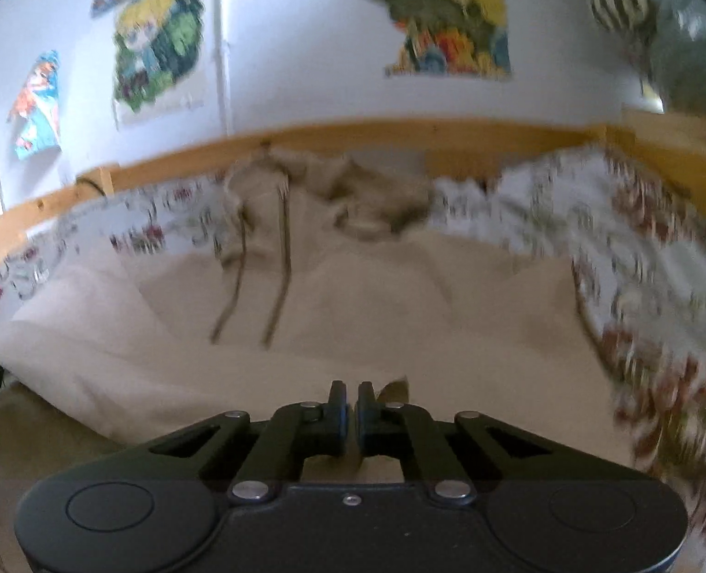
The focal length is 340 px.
Operator: I need to know which is nearer the camera, the spot at [94, 145] or the spot at [421, 44]. Use a full sentence.
Robot: Comparing the spot at [94, 145] with the spot at [421, 44], the nearer to the camera is the spot at [421, 44].
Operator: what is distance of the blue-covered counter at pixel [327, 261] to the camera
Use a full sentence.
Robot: No blue-covered counter in view, so I can't say.
Operator: Give a pixel on the hoodie, and its distance along the optical axis in millimetres.
Robot: [348, 322], 315 mm
Operator: Estimate how far from the lens the spot at [229, 88] is. Use a full sentence.
Robot: The distance between the lens and the spot at [229, 88] is 563 mm.
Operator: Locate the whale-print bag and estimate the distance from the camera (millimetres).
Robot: No whale-print bag in view, so I can't say.
